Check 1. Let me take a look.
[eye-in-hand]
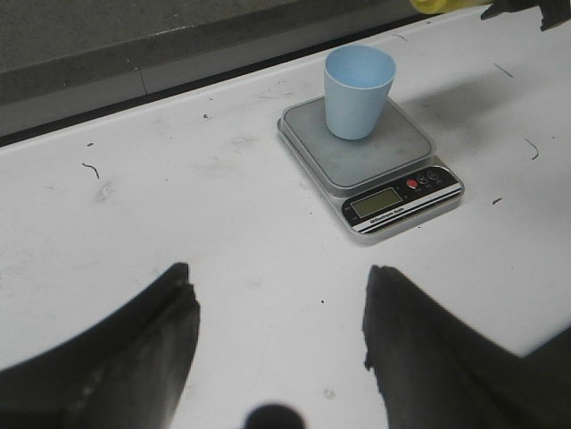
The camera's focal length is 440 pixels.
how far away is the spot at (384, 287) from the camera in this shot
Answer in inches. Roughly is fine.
In this image, the depth of the spot at (384, 287) is roughly 4 inches.
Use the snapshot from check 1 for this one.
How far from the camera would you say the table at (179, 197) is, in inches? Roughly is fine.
The distance from the camera to the table at (179, 197) is 19 inches.
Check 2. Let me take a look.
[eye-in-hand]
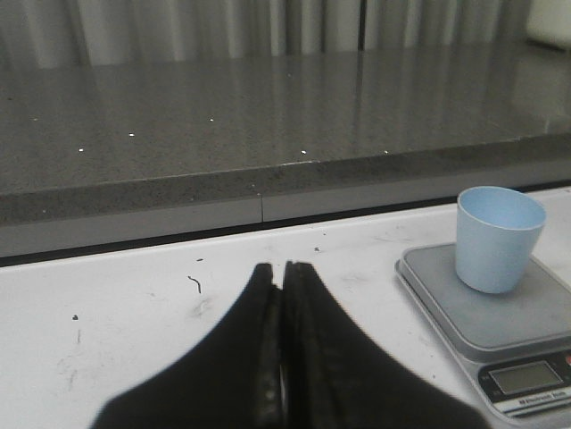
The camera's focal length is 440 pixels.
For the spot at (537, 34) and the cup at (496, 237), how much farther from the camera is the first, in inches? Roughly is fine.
How much farther the spot at (537, 34) is than the cup at (496, 237) from the camera: 29 inches.
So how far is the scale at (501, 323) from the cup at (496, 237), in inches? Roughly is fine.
The scale at (501, 323) and the cup at (496, 237) sit about 3 inches from each other.
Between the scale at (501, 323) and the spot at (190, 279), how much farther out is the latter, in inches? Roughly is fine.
Taking the scale at (501, 323) as the reference, the spot at (190, 279) is farther away by 4 inches.
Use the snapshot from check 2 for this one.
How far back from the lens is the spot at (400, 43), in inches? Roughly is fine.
The camera sees the spot at (400, 43) at a depth of 47 inches.
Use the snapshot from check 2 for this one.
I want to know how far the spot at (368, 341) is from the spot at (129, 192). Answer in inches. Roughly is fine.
Between the spot at (368, 341) and the spot at (129, 192), the distance is 19 inches.
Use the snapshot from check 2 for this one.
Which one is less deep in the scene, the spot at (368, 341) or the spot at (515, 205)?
When the spot at (368, 341) and the spot at (515, 205) are compared by distance to the camera, the closer is the spot at (368, 341).
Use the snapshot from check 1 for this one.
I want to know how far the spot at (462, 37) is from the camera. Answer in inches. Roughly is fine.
The spot at (462, 37) lies at roughly 28 inches from the camera.
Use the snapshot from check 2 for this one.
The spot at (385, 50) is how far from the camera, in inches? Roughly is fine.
The camera is separated from the spot at (385, 50) by 46 inches.
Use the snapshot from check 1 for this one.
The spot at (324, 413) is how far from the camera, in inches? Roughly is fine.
The picture puts the spot at (324, 413) at a depth of 14 inches.
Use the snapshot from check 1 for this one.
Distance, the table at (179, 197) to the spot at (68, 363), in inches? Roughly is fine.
The table at (179, 197) and the spot at (68, 363) are 17 inches apart.
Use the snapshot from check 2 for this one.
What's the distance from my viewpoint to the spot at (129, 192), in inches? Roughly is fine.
The spot at (129, 192) lies at roughly 21 inches from the camera.
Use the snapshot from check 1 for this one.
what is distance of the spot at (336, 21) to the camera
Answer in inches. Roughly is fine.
The spot at (336, 21) sits 26 inches from the camera.
